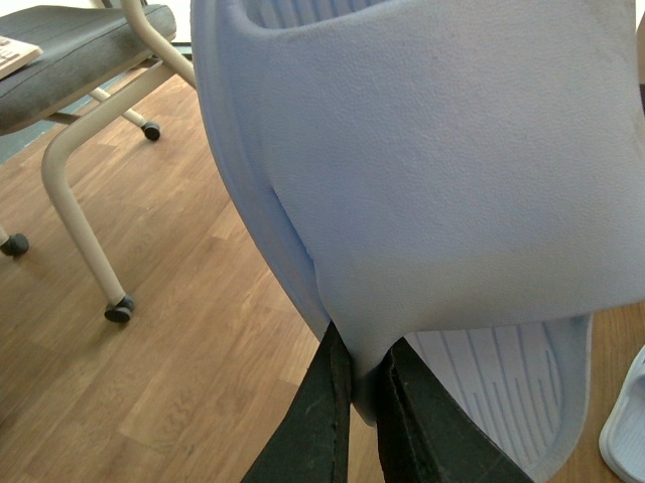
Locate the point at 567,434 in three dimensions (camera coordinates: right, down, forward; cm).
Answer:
(8.0, 6.2, 13.1)

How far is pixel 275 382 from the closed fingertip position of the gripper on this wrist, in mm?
604

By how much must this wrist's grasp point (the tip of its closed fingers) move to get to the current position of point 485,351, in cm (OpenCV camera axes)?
(4.1, 1.1, 2.1)

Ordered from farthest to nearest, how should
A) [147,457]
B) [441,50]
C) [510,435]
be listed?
[147,457] > [510,435] > [441,50]

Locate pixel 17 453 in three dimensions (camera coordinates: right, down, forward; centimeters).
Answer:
(-49.2, 33.3, 64.4)

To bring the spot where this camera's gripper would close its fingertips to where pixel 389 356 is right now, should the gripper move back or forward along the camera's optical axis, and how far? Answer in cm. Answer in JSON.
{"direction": "back", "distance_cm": 2.3}

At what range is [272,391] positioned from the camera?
65.4 centimetres

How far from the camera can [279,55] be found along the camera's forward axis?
0.076 metres

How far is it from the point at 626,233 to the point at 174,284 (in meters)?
0.861

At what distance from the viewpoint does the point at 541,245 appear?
7.5cm

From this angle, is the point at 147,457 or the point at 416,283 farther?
the point at 147,457

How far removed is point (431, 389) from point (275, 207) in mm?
50

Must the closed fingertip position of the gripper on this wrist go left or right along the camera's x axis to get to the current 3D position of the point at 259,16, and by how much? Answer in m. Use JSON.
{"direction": "left", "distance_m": 0.022}

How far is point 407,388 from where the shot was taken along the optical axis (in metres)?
0.072

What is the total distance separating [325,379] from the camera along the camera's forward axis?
0.240 ft

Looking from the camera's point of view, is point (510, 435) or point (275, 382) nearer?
point (510, 435)

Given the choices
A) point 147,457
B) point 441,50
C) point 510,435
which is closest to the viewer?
point 441,50

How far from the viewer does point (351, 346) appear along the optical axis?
3.18 inches

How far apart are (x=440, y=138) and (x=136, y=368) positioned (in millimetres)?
780

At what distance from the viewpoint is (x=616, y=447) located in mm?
520

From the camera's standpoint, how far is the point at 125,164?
3.990ft

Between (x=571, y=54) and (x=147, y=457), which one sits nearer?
(x=571, y=54)

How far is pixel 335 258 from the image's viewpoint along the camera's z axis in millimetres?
82

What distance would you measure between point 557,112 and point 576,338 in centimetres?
7.8

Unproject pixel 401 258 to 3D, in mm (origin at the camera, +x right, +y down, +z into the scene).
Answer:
(15, 2, 75)

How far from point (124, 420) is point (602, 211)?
754 millimetres
